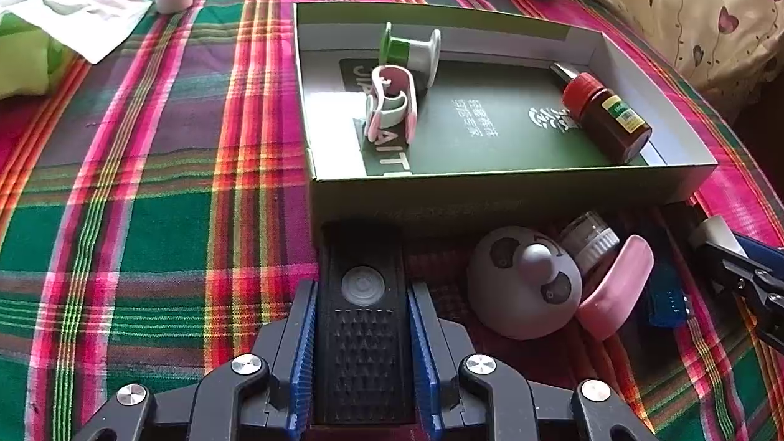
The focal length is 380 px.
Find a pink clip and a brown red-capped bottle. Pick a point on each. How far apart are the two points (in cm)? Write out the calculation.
Pink clip: pixel (392, 93), depth: about 19.2 cm
Brown red-capped bottle: pixel (614, 127), depth: about 17.8 cm
Difference in the image plane: about 12.6 cm
Depth difference = 19.2 - 17.8 = 1.4 cm
Straight-line distance = sqrt(difference in the image plane^2 + depth difference^2) = sqrt(12.6^2 + 1.4^2) = 12.7 cm
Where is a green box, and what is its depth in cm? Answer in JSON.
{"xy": [496, 152], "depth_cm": 18.4}
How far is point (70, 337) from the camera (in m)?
0.10
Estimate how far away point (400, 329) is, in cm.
10.3
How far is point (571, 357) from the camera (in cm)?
11.9
